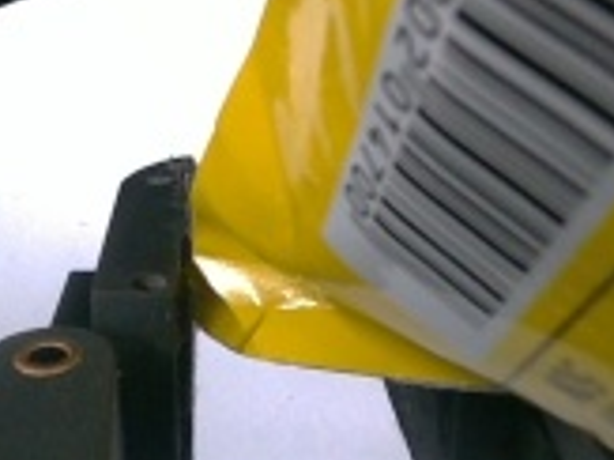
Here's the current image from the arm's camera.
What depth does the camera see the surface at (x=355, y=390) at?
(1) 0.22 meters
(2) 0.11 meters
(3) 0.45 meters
(1) 0.22 meters
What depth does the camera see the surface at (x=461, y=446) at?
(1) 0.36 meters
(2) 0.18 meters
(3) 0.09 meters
(3) 0.09 meters
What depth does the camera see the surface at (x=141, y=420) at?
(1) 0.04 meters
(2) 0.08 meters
(2) 0.08 meters
